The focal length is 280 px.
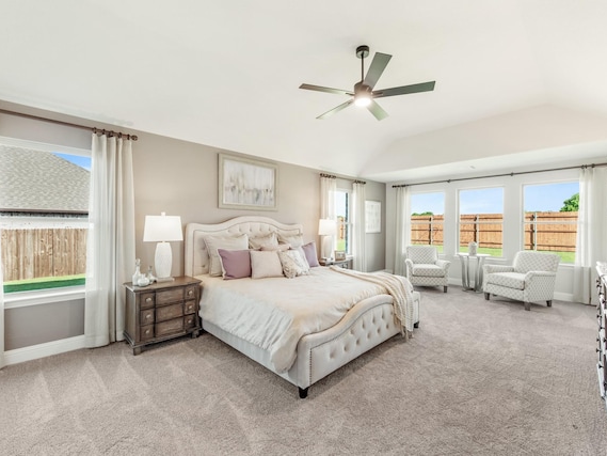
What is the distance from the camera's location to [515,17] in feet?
7.82

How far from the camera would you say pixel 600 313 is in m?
2.61

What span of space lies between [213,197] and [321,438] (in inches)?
132

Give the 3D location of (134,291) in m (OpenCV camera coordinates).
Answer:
(-1.75, 0.65, 2.95)

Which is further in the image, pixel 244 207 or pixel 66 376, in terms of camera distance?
pixel 244 207

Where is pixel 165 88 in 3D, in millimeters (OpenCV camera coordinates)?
(-1504, -1529, 3105)

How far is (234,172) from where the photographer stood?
4437mm

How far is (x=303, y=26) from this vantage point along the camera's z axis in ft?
8.07

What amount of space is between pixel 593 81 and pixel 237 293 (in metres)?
4.32

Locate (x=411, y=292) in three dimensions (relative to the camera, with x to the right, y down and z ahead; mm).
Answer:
(1359, 806, 3547)

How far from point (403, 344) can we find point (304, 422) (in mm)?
1668

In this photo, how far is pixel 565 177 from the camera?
16.5ft

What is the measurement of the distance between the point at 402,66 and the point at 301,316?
284cm

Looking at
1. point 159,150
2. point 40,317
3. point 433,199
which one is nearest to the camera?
point 40,317

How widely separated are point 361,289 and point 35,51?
11.9ft

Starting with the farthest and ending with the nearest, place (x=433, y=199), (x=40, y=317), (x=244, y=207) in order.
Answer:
(x=433, y=199) → (x=244, y=207) → (x=40, y=317)

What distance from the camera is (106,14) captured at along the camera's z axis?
227cm

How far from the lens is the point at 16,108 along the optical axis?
2.80 metres

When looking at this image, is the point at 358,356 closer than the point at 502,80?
Yes

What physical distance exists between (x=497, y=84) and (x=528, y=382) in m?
3.37

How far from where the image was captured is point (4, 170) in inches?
111

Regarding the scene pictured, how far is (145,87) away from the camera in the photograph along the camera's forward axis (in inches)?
119
